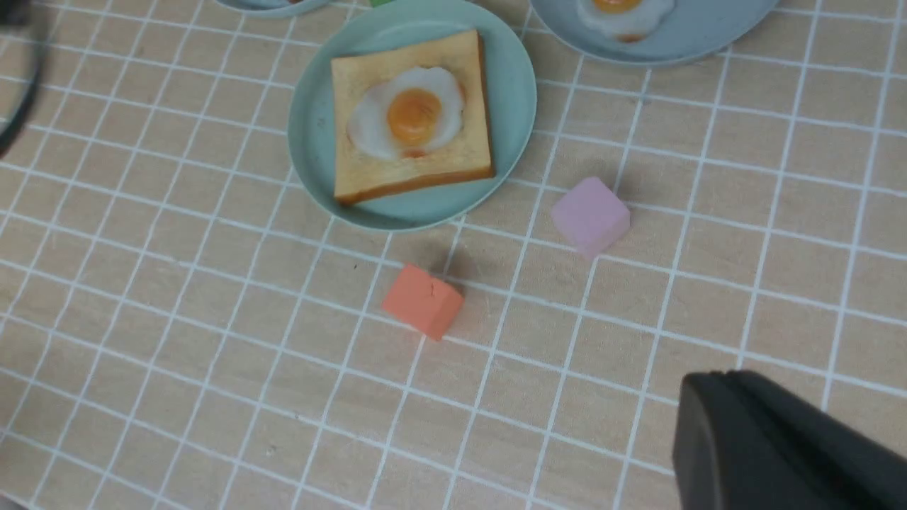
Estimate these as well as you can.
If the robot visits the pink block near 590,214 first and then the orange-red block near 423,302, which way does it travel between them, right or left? left
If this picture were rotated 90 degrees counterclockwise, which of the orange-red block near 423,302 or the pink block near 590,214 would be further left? the pink block
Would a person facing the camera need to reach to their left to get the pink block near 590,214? yes
